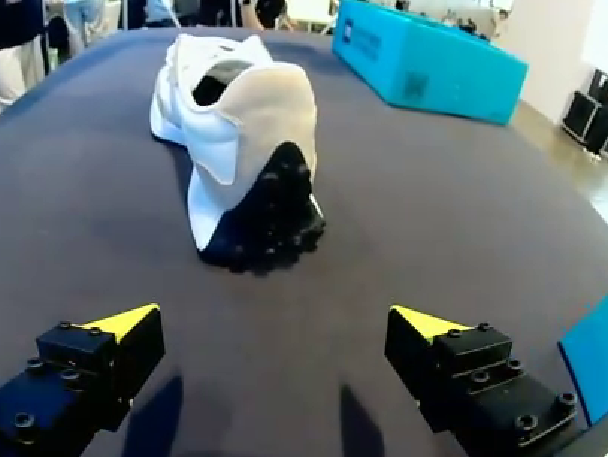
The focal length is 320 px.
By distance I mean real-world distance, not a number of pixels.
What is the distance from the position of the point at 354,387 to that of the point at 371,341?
0.032 meters

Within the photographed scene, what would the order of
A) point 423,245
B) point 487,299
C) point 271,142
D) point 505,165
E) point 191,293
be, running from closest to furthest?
point 271,142
point 191,293
point 487,299
point 423,245
point 505,165

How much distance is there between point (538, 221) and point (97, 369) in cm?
41.7

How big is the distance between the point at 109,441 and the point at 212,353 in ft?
0.256

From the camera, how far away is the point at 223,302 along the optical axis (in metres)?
0.182

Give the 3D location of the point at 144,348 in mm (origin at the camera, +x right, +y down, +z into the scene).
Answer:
(-55, 44, 95)

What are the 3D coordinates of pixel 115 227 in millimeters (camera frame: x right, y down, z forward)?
(-139, 2, 204)

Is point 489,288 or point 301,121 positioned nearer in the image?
point 301,121

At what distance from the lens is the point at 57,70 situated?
16.99 inches

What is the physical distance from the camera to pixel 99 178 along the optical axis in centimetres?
23.7

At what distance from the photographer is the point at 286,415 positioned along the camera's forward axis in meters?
0.140

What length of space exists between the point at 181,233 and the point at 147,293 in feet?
0.179

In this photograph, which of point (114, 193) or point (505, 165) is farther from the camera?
point (505, 165)

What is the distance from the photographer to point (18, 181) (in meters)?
0.212

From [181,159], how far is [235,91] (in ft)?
0.510

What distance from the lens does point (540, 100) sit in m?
3.699

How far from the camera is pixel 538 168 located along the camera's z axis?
0.421 m

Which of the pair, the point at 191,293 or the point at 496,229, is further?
the point at 496,229

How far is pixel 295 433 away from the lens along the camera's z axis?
0.134 meters

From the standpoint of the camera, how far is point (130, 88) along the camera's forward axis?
0.384 m

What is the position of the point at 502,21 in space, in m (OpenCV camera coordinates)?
(3.904, -3.717, 4.088)

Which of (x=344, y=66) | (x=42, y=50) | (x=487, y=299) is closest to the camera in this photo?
(x=487, y=299)

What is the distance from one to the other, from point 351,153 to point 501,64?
0.380 meters
